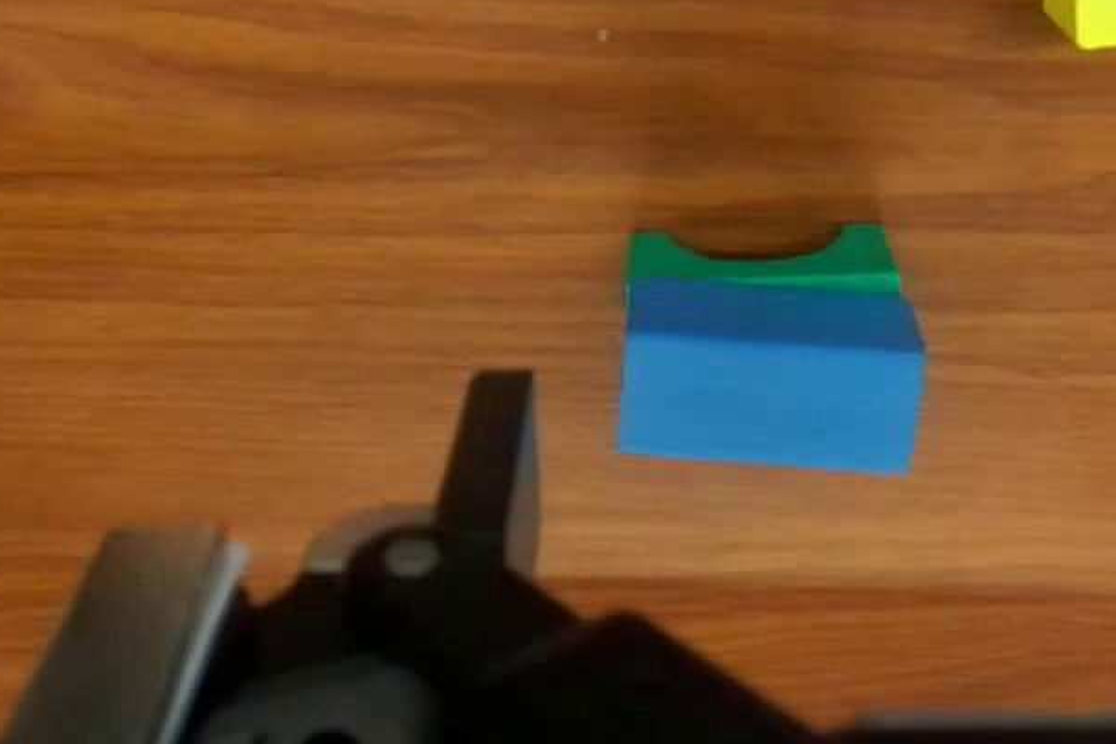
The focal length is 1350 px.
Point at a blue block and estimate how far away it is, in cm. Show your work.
Pixel: (773, 370)
Endpoints: (625, 364), (921, 386)
Size in the image = sqrt((921 - 625)**2 + (386 - 364)**2) = 297 px
Actual size ~ 6.0 cm
Distance from the camera = focal length * actual size / size in the image = 1350 * 6.0 / 297 = 27.3 cm
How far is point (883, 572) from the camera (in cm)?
35.9
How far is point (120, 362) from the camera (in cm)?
34.0
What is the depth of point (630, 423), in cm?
28.0
